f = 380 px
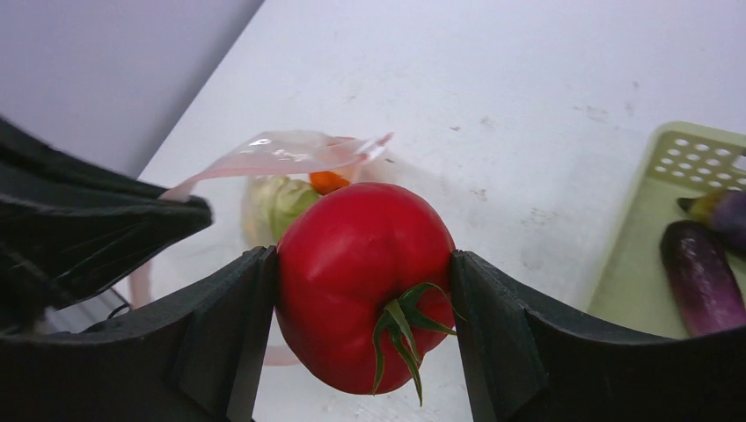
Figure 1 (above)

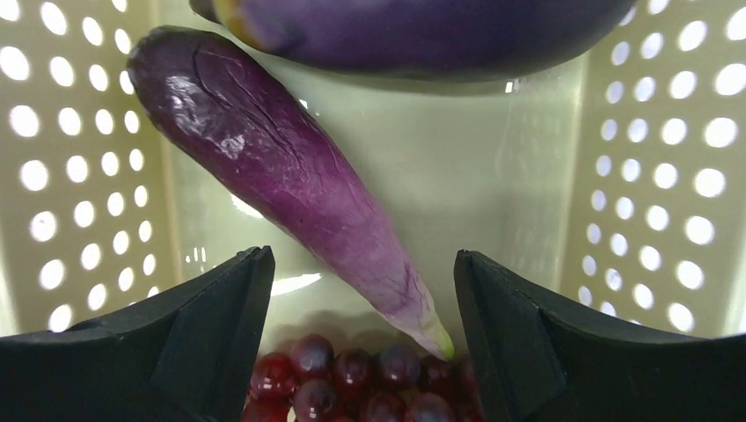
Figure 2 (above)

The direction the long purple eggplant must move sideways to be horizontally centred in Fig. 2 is right.
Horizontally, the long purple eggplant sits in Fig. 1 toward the right.
